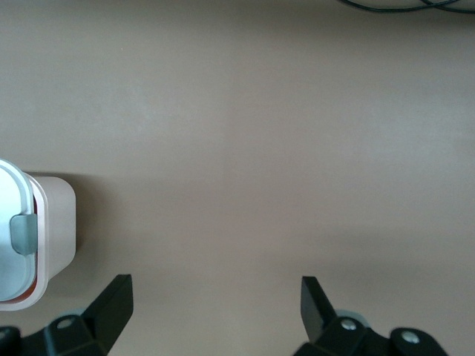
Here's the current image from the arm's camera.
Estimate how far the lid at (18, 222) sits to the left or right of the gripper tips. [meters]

0.32 meters left.

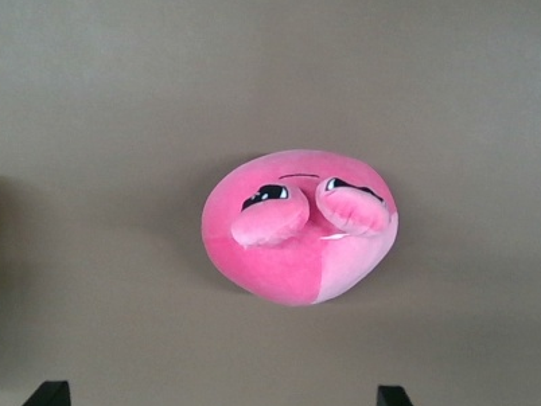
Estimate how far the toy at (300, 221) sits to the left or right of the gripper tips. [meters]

0.04 meters right.

